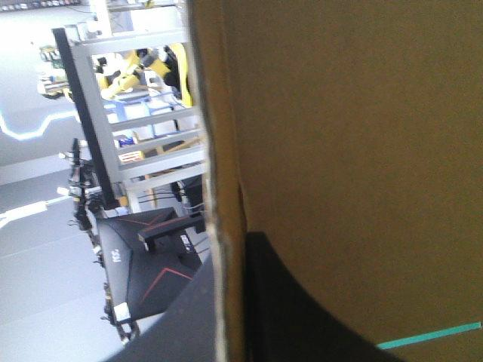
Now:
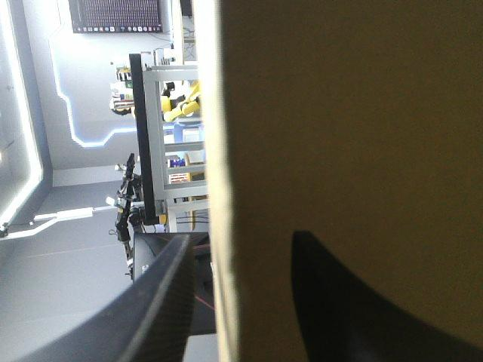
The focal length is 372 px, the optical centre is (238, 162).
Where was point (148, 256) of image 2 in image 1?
[115, 240]
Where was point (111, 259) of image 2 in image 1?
[75, 250]
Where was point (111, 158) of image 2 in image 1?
[51, 148]
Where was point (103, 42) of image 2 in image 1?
[17, 21]
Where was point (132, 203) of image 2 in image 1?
[87, 190]
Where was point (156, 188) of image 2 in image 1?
[110, 170]
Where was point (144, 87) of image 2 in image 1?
[76, 64]
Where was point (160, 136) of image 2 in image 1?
[104, 116]
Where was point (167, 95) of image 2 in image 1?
[101, 71]
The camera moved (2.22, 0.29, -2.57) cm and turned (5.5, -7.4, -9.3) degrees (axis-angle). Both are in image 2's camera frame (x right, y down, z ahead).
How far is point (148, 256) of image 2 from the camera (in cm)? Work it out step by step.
Same point in image 1: (115, 240)
Lens distortion: small
With the camera's turn undone = (115, 240) rotated by (-5.5, 7.4, 9.3) degrees = (151, 258)
Parallax in x = 151 - 148 = 3 px, too small to triangulate
Depth: about 189.6 cm
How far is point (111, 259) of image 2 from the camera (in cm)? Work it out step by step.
Same point in image 1: (75, 250)
Lens distortion: small
With the camera's turn undone = (75, 250) rotated by (-5.5, 7.4, 9.3) degrees = (112, 260)
Parallax in x = 112 - 111 = 1 px, too small to triangulate
Depth: about 400.2 cm
